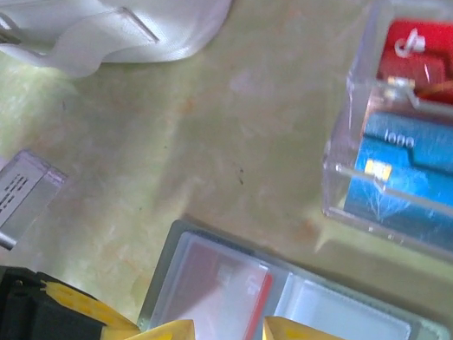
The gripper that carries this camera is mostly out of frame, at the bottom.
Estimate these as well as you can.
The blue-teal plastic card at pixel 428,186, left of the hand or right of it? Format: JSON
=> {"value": "right"}
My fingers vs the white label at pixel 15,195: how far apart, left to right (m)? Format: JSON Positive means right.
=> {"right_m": -0.093}
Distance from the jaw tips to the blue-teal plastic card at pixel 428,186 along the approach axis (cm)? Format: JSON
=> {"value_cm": 6.3}
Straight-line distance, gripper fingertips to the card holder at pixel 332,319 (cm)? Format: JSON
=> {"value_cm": 9.4}
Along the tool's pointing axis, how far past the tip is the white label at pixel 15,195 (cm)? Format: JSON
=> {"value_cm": 6.6}
